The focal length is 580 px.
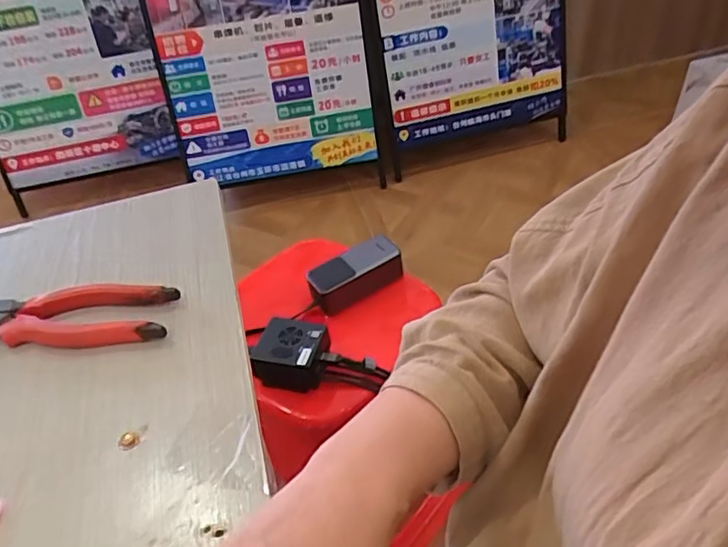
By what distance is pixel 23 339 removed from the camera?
1.292 feet

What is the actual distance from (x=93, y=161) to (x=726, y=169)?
198.9 centimetres

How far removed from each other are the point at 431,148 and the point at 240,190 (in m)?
0.613

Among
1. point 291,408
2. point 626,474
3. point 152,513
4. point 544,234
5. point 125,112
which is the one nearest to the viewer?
point 626,474

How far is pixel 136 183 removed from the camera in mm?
2028

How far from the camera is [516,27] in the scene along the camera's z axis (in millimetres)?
1772

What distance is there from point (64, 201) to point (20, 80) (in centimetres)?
40.6

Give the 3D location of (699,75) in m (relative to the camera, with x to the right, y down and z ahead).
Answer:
(1.007, -0.594, 1.752)

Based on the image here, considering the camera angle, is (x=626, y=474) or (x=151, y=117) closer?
(x=626, y=474)

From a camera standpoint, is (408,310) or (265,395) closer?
(265,395)

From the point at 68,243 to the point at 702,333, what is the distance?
47.7 cm

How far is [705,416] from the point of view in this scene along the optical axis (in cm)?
19.8

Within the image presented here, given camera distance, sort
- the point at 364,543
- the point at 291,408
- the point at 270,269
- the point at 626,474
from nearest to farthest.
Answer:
the point at 626,474
the point at 364,543
the point at 291,408
the point at 270,269

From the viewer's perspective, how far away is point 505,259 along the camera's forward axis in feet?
1.309

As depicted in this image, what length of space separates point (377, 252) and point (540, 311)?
447mm

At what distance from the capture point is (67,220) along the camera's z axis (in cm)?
50.7

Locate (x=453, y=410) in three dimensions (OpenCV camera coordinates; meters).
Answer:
(0.048, 0.074, 0.312)

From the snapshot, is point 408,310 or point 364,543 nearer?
point 364,543

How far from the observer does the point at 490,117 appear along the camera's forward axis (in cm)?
187.5

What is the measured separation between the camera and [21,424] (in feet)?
1.154

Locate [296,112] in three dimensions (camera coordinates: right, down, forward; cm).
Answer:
(-19.8, -46.8, 168.3)

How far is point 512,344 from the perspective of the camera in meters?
0.342

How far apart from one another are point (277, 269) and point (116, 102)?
4.281 feet
